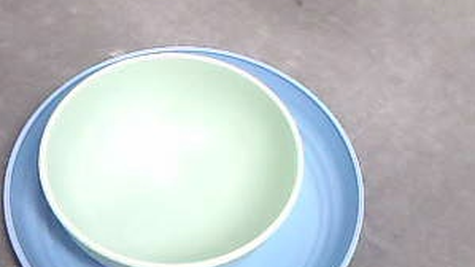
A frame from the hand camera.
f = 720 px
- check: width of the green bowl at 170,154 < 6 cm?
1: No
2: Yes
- 1
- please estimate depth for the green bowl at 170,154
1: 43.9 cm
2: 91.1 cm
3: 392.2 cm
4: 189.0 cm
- 1
